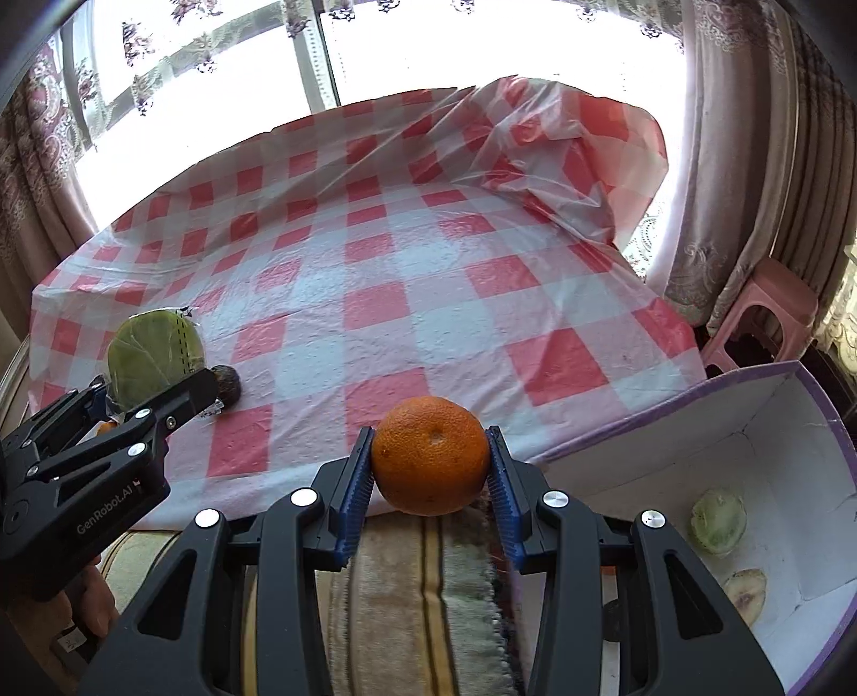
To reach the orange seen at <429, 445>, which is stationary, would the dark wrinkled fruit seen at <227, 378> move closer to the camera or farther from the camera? closer
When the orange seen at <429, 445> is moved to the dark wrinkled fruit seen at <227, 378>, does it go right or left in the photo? left
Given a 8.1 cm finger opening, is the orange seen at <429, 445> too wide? no
